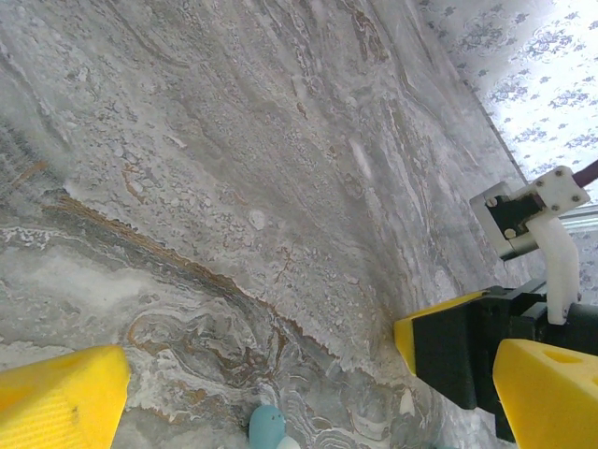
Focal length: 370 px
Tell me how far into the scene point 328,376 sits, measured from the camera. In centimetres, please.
It's 20.6 cm away.

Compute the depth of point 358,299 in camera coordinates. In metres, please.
I'd say 0.238 m.

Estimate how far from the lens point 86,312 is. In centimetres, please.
It's about 12.4 cm away.

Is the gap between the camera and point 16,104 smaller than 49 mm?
No.

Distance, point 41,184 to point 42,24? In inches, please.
Around 2.3 in, point to point.

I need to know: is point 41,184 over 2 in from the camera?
Yes.

